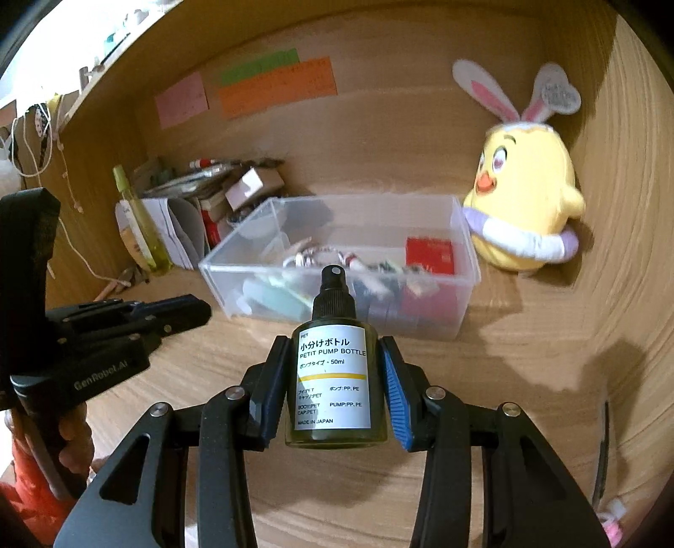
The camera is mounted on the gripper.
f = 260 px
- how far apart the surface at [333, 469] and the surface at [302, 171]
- 16.1 in
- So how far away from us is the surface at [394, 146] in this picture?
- 13.4 in
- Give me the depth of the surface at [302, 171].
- 16.0 in
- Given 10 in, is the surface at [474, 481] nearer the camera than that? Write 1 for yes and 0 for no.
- 1
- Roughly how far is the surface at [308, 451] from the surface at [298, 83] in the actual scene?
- 17.7 in
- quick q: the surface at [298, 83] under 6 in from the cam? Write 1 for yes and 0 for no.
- 0
